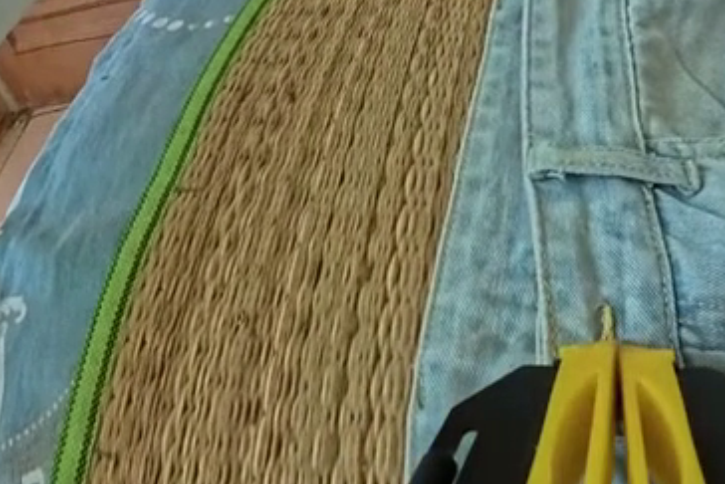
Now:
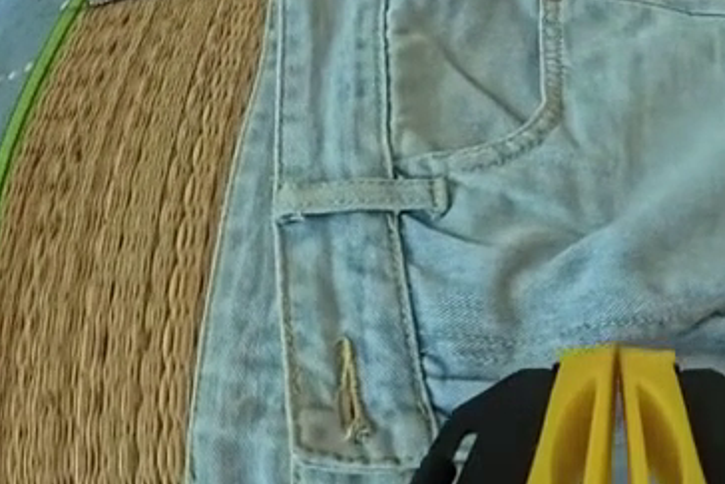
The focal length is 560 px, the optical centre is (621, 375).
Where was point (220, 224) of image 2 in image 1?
[455, 172]
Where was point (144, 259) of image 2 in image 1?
[368, 196]
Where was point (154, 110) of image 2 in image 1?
[376, 68]
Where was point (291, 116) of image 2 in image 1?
[540, 83]
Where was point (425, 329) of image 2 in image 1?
[685, 299]
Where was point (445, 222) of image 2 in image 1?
[699, 198]
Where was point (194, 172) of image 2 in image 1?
[422, 126]
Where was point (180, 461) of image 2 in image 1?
[399, 392]
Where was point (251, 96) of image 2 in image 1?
[480, 68]
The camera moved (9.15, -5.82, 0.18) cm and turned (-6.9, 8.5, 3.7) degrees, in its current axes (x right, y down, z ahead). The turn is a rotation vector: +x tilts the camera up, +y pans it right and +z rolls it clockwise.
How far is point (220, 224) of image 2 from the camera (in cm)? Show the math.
Match in image 1: (455, 172)
Lens distortion: too large to triangulate
Depth by eye ≈ 28.2 cm
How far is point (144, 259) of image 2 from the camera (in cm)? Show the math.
Match in image 1: (368, 196)
Lens distortion: too large to triangulate
Depth by eye ≈ 26.5 cm
